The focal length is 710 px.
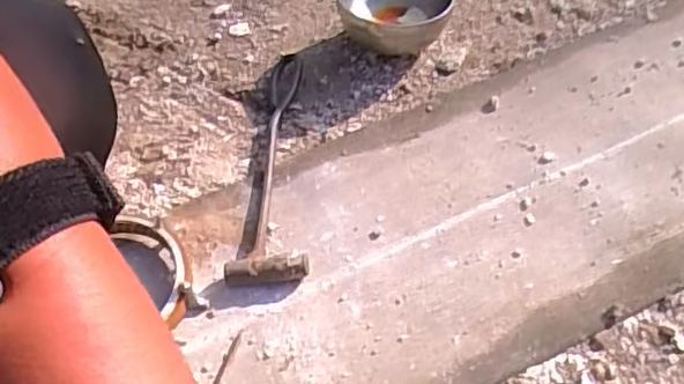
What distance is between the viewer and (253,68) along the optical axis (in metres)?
0.829

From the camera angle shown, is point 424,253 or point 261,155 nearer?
point 424,253

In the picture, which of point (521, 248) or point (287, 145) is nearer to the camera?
point (521, 248)

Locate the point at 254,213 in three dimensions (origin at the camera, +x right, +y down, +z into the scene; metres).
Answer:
(-0.085, 0.021, 0.690)

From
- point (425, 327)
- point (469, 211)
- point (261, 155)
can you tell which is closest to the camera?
point (425, 327)

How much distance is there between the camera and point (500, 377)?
0.560 meters

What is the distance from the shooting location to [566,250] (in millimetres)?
619

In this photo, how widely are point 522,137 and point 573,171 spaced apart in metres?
0.061

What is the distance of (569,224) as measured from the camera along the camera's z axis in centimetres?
63.4

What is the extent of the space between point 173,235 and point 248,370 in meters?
0.154

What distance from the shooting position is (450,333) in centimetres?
58.6

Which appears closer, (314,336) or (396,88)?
(314,336)

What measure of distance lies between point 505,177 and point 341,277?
181mm

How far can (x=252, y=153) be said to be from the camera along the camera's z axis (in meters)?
0.748

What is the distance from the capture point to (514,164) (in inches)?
26.49

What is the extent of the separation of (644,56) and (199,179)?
0.478m

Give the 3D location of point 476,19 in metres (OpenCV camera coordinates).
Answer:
(0.153, -0.196, 0.803)

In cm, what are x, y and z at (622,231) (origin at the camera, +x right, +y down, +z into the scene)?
(24.6, 3.5, 62.0)

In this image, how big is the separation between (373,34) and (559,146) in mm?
227

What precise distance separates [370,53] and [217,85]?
0.597 ft

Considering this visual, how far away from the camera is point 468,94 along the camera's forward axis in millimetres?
738

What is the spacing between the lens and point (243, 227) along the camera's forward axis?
2.240 ft

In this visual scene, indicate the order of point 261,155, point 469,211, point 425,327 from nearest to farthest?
1. point 425,327
2. point 469,211
3. point 261,155
